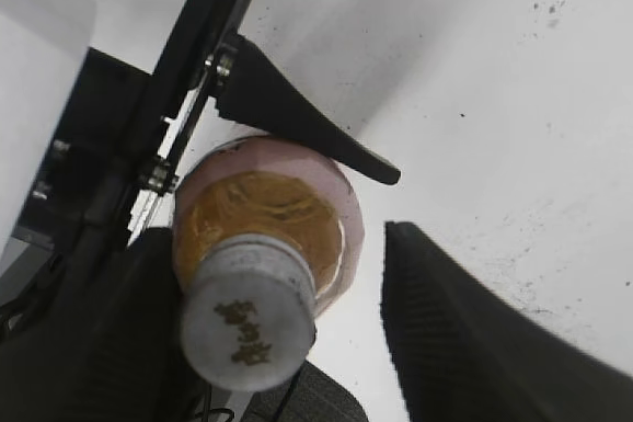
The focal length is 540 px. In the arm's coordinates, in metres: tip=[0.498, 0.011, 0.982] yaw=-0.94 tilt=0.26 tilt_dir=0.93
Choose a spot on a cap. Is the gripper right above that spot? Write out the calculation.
Cap: pixel (246, 321)
Where the gripper would land: (280, 265)
Error right in the image ~ -0.007 m
Error up in the image ~ -0.008 m
Image right, in the arm's axes = (cos(yaw), sin(yaw)) = (cos(-0.94), sin(-0.94)) = (0.590, -0.808)
Image up, in the arm's axes = (-sin(yaw), cos(yaw)) = (0.808, 0.590)
Move = error right * image right + error up * image up = -0.007 * (0.590, -0.808) + (-0.008) * (0.808, 0.590) = (-0.011, 0.001) m
New position = tip + move = (0.498, 0.011) + (-0.011, 0.001) = (0.487, 0.012) m
Distance to move = sqrt((-0.011)**2 + 0.001**2) = 0.011 m
Lined up (within 0.02 m)? 0.011 < 0.02, so yes
